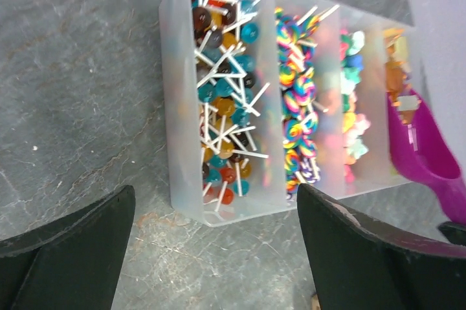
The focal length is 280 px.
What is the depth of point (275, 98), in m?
0.214
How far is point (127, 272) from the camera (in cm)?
20.7
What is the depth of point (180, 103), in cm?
18.9
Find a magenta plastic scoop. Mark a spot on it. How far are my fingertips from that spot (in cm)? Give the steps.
Where the fingertips would meet: pixel (215, 190), depth ~ 14.9 cm
Magenta plastic scoop: pixel (422, 158), depth ~ 30.5 cm
Ahead = object depth - fingertip depth = 30.5 - 14.9 = 15.6 cm
Right of the fingertips ~ 22.7 cm
Down from the fingertips ~ -1.6 cm
Distance = sqrt(ahead**2 + right**2 + down**2) = sqrt(15.6**2 + 22.7**2 + (-1.6)**2) = 27.6 cm
